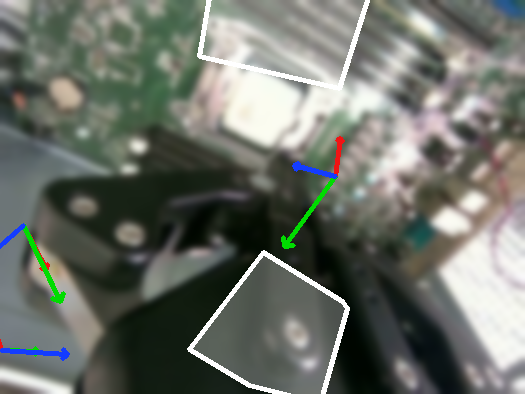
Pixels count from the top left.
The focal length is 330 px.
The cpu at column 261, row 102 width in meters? 0.043 m
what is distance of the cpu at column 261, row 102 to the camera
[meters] 0.202 m
